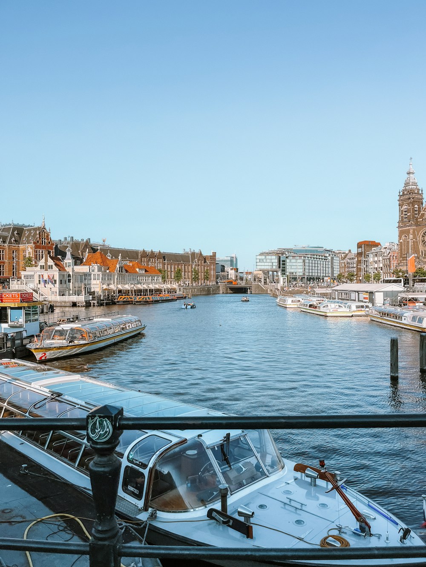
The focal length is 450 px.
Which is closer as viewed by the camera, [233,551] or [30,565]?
[233,551]

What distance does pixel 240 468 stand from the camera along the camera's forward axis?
10.1m

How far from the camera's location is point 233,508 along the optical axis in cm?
918

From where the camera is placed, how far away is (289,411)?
22906 mm

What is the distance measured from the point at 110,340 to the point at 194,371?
1518 centimetres

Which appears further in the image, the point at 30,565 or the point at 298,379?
the point at 298,379

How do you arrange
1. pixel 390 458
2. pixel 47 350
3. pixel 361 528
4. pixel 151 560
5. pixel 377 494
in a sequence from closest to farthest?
pixel 151 560
pixel 361 528
pixel 377 494
pixel 390 458
pixel 47 350

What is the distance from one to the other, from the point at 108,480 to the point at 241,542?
7.18 m

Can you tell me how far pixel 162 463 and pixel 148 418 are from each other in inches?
306

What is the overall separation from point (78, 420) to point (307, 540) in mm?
7754

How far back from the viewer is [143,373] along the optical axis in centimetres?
3347

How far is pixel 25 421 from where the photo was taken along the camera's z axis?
2.41 metres

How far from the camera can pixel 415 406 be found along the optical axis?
2420cm

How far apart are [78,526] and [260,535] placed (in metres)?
3.58

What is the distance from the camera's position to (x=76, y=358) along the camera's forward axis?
39.1 m

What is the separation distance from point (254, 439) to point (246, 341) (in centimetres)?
4077

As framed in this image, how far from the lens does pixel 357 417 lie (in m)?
2.29

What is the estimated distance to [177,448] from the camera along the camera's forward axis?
952cm

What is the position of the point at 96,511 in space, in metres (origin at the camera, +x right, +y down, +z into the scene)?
(-0.62, 1.20, 2.35)

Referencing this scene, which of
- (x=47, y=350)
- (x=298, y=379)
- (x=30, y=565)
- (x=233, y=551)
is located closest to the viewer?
(x=233, y=551)

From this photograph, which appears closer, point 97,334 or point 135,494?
point 135,494

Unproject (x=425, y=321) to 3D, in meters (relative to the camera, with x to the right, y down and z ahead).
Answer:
(25.71, 4.63, 53.91)

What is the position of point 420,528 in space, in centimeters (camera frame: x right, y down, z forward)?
(571, 673, 1227)
